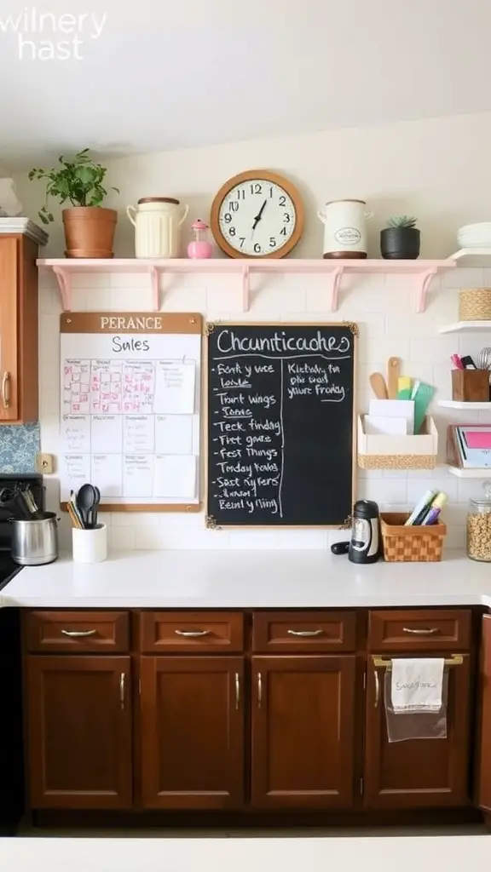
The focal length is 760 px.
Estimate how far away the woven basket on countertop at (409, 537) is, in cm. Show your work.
Edges: (381, 537), (445, 537)
Actual size ≈ 23.6 cm
Size in pixels = 445 - 381 = 64 px
Distance from the camera = focal length * actual size / size in pixels = 760 * 23.6 / 64 = 280.2 cm
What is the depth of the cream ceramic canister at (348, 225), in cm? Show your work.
Edges: (344, 199), (344, 259)
Actual size ≈ 21.5 cm
Size in pixels = 259 - 199 = 60 px
Distance from the camera = focal length * actual size / size in pixels = 760 * 21.5 / 60 = 272.3 cm
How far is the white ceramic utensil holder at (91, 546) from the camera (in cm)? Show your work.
Edges: (98, 523), (98, 563)
Actual size ≈ 14.2 cm
Size in pixels = 563 - 523 = 40 px
Distance from the camera = focal length * actual size / size in pixels = 760 * 14.2 / 40 = 269.8 cm
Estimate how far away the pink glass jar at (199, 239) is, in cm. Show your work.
Edges: (199, 219), (199, 259)
Actual size ≈ 14.6 cm
Size in pixels = 259 - 219 = 40 px
Distance from the camera = focal length * actual size / size in pixels = 760 * 14.6 / 40 = 277.4 cm
